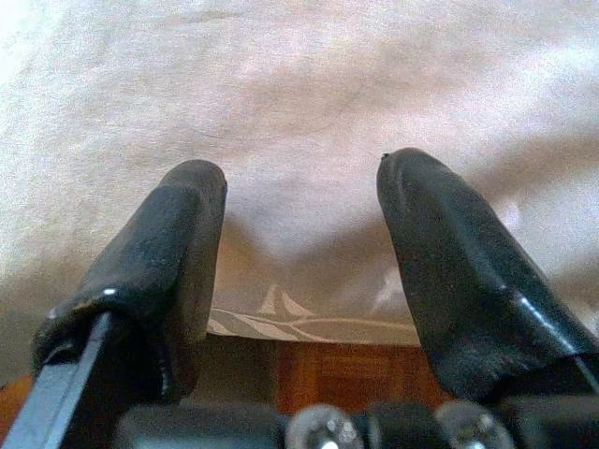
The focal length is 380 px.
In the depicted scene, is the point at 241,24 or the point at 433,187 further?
the point at 241,24

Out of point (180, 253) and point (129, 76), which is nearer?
point (180, 253)

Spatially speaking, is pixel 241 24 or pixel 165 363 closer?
pixel 165 363

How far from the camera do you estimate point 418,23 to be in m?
0.104

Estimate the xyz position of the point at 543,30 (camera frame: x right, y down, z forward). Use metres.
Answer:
(0.071, -0.054, 0.107)

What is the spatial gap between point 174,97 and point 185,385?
0.263ft

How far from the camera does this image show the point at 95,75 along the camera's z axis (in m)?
0.111

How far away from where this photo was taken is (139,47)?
0.109 meters

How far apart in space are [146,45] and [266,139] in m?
0.044

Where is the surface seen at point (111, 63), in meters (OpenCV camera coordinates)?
(-0.054, -0.046, 0.111)

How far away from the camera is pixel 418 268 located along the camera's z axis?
0.077 meters

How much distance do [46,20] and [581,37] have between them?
6.04 inches

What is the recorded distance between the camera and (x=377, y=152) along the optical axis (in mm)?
112

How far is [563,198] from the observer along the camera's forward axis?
0.113m

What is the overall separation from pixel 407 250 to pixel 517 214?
2.10 inches

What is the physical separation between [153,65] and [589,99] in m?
0.126

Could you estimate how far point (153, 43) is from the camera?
0.357 ft

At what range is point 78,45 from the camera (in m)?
0.110

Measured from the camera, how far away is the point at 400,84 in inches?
4.24

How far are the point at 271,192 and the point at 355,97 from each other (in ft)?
0.121

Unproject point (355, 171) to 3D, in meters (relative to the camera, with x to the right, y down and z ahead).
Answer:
(0.018, -0.014, 0.112)
